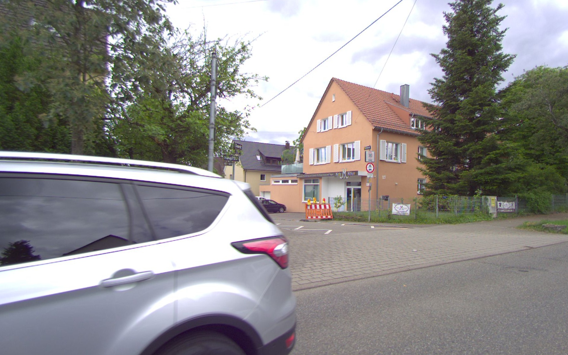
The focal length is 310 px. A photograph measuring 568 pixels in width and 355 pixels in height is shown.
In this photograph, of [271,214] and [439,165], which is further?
[439,165]

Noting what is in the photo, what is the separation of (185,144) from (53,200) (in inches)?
342

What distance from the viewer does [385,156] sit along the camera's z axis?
26.9m

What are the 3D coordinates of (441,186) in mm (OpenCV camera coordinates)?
(10779, 566, 21412)

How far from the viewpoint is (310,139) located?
32.6 meters

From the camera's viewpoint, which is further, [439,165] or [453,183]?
[439,165]

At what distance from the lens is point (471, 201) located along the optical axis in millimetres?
16110

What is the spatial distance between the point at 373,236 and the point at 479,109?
15.8 metres

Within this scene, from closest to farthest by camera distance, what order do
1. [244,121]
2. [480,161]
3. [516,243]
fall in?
[516,243] < [244,121] < [480,161]

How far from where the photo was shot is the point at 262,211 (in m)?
2.20

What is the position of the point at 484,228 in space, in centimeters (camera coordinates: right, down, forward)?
(782, 191, 1216)

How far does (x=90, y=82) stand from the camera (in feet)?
14.9

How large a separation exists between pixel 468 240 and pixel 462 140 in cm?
1317

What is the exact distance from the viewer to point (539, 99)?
17.8 metres

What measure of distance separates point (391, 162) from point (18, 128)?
82.2 feet

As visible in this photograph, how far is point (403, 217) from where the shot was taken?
51.9ft

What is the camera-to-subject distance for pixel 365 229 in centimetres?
1149

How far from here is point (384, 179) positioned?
1042 inches

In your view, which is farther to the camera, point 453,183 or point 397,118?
point 397,118

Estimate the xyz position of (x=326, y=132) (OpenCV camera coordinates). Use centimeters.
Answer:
(411, -422, 3043)

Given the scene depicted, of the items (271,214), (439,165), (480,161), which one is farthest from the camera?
(439,165)

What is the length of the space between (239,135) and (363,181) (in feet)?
56.8

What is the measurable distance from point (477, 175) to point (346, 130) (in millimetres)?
12096
